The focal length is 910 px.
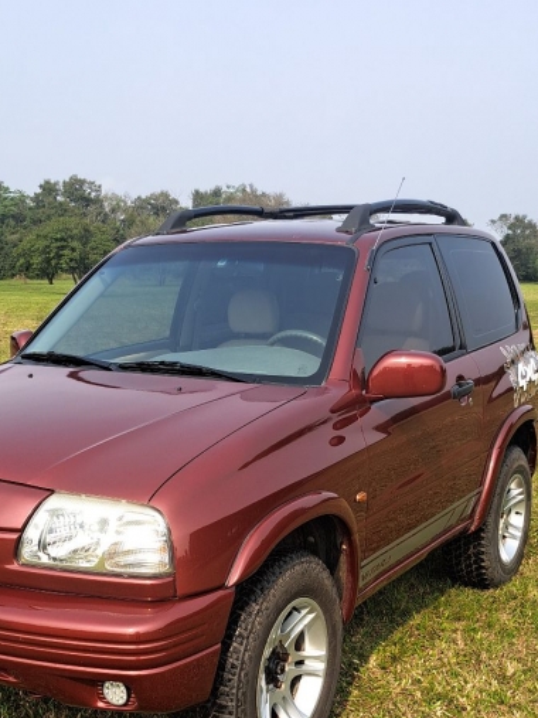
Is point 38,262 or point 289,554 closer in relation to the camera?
point 289,554

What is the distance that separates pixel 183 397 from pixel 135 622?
3.13ft

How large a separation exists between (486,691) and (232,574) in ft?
5.57

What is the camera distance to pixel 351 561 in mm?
3276

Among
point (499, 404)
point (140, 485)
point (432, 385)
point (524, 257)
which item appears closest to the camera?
point (140, 485)

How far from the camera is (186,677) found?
2437 mm

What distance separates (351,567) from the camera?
129 inches

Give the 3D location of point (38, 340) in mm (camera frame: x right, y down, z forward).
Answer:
(-1028, -83, 4035)

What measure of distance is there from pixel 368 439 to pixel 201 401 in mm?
689

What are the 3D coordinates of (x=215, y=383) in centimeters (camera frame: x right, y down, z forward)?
(-19, 9, 331)

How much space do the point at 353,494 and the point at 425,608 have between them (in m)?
1.63

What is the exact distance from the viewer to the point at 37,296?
1903 inches

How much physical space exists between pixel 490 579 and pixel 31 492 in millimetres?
3040

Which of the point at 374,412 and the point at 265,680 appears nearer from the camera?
the point at 265,680

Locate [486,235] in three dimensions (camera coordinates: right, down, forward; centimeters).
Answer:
(119, -66, 525)

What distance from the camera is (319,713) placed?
10.1ft

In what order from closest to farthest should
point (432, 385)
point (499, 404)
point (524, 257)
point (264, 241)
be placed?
point (432, 385) < point (264, 241) < point (499, 404) < point (524, 257)

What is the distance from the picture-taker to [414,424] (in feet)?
12.3

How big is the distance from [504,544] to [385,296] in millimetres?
1930

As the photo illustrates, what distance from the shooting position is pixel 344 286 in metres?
3.64

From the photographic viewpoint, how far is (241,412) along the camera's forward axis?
9.69 feet

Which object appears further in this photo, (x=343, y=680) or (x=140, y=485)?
(x=343, y=680)

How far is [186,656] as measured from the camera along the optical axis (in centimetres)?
242
